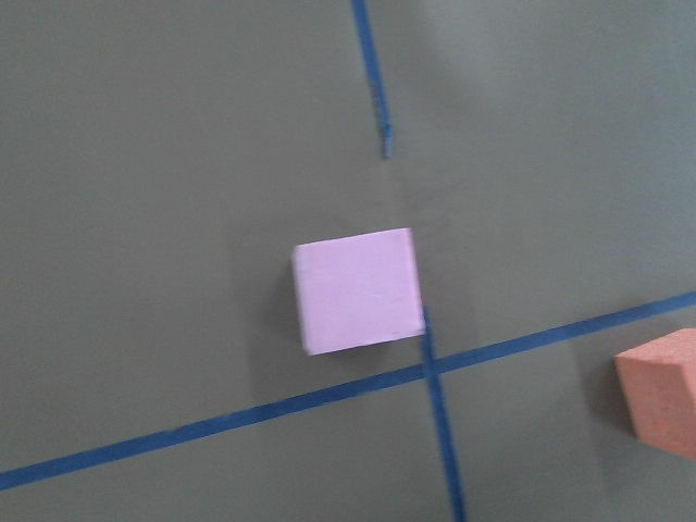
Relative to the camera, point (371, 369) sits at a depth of 33 centimetres.
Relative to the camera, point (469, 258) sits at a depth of 35 centimetres.
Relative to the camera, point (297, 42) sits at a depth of 35 centimetres.
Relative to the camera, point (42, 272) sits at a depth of 32 centimetres.
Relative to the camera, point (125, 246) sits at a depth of 32 centimetres.
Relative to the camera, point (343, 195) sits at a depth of 34 centimetres.
